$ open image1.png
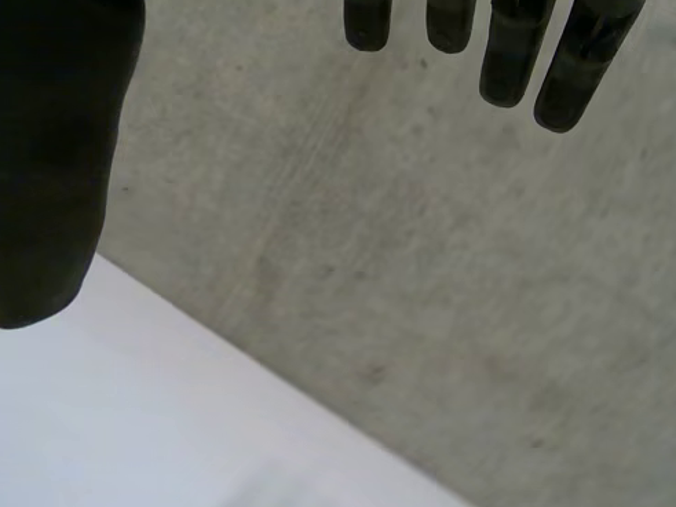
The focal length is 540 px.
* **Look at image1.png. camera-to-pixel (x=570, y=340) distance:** 61.2 cm
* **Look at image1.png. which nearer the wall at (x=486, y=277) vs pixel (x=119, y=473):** Pixel (x=119, y=473)
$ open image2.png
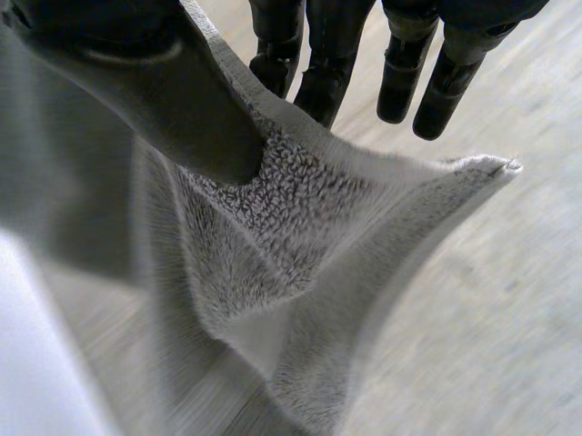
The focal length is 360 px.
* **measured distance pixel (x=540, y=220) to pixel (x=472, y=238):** 10.6 cm
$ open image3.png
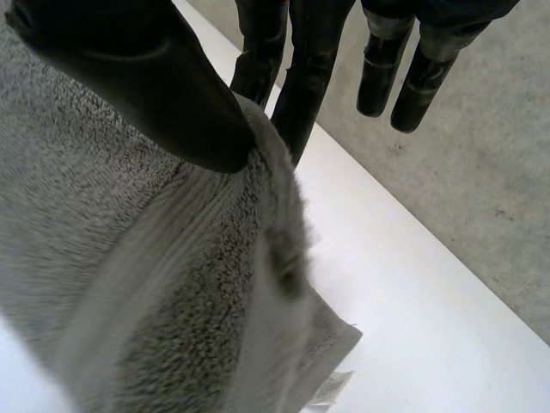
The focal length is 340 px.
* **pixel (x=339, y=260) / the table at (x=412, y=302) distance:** 12.0 cm
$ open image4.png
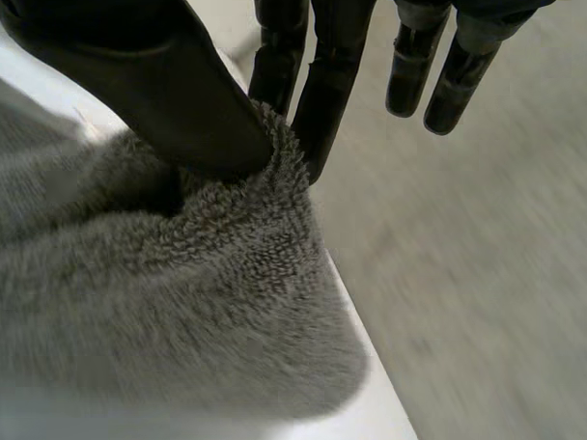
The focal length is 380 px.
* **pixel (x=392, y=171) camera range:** 64.2 cm
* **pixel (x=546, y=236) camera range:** 51.9 cm
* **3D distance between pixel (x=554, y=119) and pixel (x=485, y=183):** 12.6 cm
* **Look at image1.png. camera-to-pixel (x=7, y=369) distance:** 44.5 cm
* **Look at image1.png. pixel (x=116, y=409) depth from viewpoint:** 47.0 cm
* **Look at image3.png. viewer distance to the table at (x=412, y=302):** 45.5 cm
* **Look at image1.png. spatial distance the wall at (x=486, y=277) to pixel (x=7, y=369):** 48.7 cm
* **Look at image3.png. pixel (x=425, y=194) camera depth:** 63.0 cm
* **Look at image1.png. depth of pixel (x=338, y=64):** 66.8 cm
